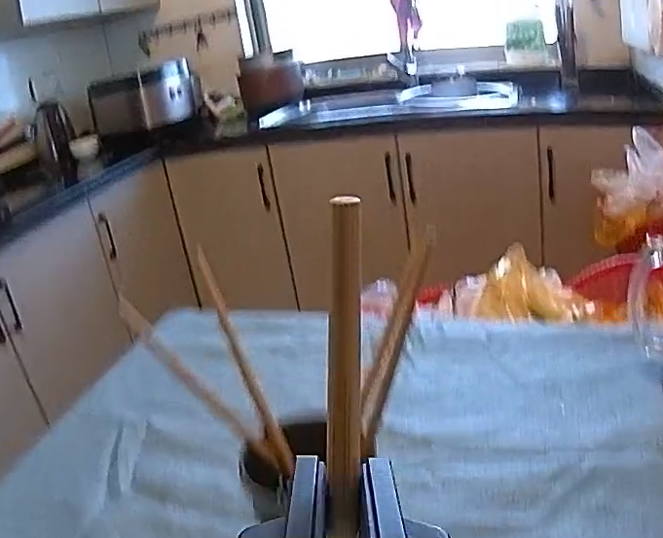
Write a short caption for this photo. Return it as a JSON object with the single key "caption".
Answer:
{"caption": "A gripper holds a wooden stick upright above a cloth-covered table in a kitchen"}
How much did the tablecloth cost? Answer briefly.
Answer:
Can't tell from the photo.
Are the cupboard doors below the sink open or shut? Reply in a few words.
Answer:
They are shut.
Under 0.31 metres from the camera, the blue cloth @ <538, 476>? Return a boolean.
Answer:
false
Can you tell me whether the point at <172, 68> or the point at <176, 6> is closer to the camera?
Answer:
the point at <172, 68>
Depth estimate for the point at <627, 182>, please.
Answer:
around 1.19 metres
